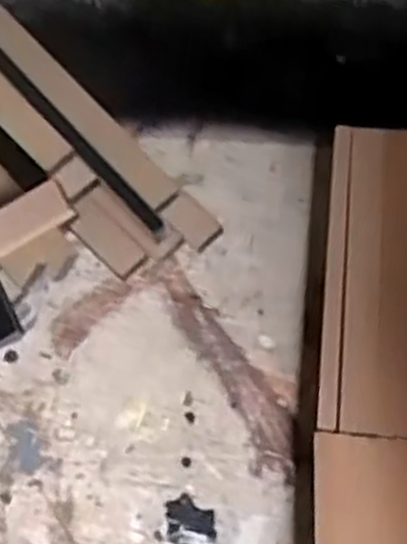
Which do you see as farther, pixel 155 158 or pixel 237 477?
pixel 155 158

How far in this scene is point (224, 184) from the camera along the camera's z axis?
496 mm

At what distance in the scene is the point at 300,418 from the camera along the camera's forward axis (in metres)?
0.44

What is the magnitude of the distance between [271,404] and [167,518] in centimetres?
7.9

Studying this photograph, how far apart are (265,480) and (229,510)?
0.92 inches

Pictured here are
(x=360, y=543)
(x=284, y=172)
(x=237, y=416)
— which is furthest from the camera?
(x=284, y=172)

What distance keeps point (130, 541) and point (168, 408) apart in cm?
6.9

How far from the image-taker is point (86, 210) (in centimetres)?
48.4

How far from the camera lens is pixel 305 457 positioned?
0.43 meters

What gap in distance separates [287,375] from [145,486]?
9.4 cm

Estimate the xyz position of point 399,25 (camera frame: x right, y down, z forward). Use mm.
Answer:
(124, -156, 527)

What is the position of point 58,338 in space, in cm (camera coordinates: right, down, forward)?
(-7.9, 3.6, 47.0)

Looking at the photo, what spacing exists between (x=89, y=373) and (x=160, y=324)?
4.6 centimetres

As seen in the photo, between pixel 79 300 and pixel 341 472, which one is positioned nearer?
pixel 341 472

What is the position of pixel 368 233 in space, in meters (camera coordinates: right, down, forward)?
(0.090, -0.021, 0.455)

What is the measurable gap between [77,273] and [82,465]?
0.11 metres

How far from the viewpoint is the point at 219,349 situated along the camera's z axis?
460mm

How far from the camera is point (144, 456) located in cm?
44.5

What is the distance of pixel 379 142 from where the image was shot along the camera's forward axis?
47.8 cm

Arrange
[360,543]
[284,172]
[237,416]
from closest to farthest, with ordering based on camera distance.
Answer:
[360,543] → [237,416] → [284,172]

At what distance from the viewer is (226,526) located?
1.405 ft

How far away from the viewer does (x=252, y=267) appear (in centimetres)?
47.5
